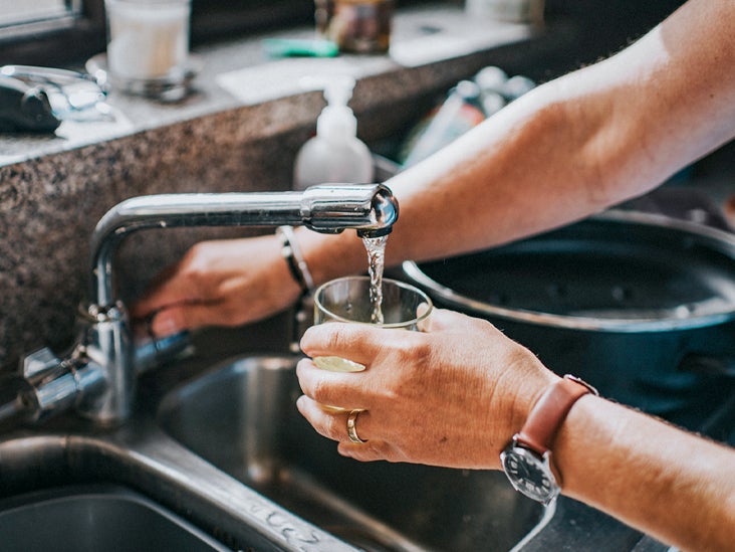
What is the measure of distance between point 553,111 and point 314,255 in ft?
1.07

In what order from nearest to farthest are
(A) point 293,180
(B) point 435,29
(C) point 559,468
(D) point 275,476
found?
(C) point 559,468 < (D) point 275,476 < (A) point 293,180 < (B) point 435,29

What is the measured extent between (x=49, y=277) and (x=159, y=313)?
143 millimetres

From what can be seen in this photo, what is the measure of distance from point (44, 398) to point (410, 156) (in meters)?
0.71

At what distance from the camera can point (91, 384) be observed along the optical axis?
96 centimetres

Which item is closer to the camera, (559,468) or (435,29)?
(559,468)

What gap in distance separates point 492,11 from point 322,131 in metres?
0.72

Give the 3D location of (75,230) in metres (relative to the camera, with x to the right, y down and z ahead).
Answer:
(-0.35, -0.05, 1.09)

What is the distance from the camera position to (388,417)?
0.73 m

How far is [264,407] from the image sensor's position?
1161 millimetres

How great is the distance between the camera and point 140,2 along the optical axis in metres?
1.18

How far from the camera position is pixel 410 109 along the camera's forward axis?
1567 mm

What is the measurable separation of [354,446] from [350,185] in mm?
224

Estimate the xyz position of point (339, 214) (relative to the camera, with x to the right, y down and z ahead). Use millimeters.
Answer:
(-23, -50, 731)

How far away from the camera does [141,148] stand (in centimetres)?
109

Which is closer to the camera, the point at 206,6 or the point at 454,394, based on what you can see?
the point at 454,394

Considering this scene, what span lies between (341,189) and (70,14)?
827mm

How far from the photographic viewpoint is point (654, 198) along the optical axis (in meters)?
1.55

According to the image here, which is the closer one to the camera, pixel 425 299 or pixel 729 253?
pixel 425 299

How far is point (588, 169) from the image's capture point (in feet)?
3.43

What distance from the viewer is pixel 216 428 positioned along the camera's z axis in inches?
44.5

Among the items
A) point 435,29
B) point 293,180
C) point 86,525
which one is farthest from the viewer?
point 435,29

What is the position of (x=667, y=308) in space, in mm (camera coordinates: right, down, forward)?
(410, 44, 1227)
